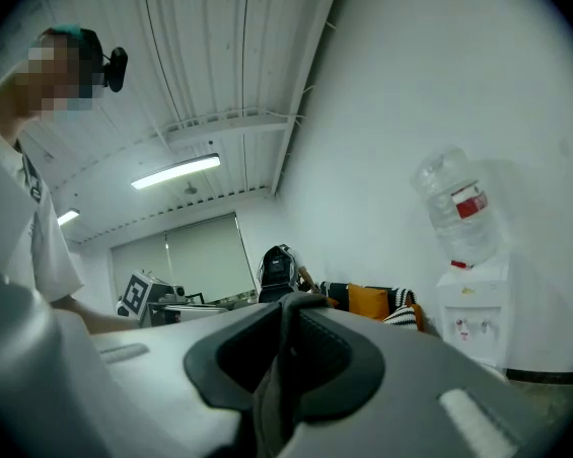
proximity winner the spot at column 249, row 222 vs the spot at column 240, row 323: the spot at column 240, row 323
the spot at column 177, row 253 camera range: 2.9 m
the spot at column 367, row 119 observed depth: 0.9 m
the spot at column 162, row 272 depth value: 2.8 m
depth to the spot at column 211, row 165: 1.7 m
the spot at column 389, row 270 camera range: 1.1 m
